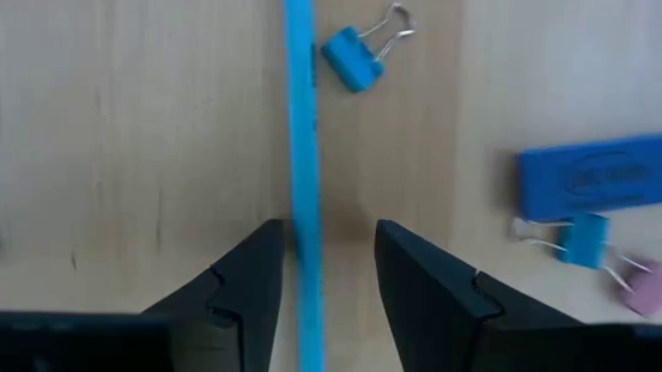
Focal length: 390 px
fingertip-nearest of the thin light-blue pencil at (x=298, y=108), the blue eraser at (x=591, y=176):
The thin light-blue pencil
